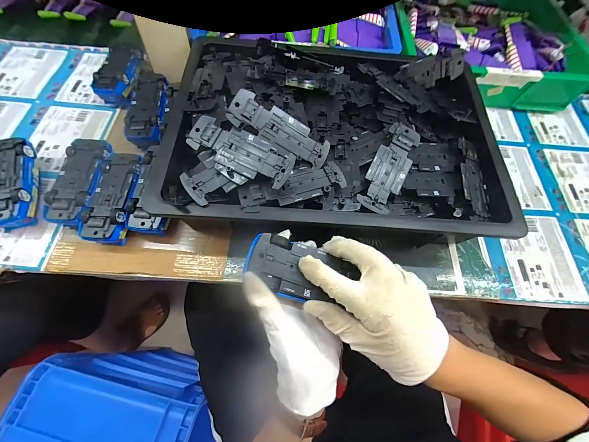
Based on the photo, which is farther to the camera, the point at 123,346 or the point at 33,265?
the point at 123,346

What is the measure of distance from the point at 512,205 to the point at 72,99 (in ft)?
2.377

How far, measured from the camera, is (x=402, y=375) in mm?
217

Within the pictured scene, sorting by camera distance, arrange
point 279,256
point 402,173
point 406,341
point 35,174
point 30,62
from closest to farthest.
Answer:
1. point 406,341
2. point 279,256
3. point 402,173
4. point 35,174
5. point 30,62

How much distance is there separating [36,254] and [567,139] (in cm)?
93.8

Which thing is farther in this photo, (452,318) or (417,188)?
(452,318)

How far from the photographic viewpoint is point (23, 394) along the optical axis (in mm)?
405

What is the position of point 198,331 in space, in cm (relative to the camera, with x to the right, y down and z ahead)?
(-18.3, 21.1, 48.1)

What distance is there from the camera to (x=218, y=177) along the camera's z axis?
0.955ft

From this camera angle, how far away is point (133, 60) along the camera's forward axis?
464 millimetres

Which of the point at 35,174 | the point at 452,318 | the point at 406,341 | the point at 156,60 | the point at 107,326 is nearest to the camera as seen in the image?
the point at 406,341

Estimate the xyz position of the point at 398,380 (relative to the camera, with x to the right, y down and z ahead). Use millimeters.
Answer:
(93, 142, 224)

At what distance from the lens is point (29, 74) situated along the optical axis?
48.8cm

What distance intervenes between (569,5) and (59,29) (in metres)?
1.289

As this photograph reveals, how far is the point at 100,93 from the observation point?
0.434 meters

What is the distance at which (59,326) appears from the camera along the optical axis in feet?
2.117

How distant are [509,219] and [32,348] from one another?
96.0cm

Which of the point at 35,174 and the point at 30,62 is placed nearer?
the point at 35,174

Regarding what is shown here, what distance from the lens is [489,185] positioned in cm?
34.0

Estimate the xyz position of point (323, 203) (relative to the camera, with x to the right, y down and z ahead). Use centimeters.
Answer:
(3.4, -2.1, 30.0)

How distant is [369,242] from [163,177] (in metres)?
0.295

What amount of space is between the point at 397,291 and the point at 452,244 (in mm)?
234

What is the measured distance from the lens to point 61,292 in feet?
2.131
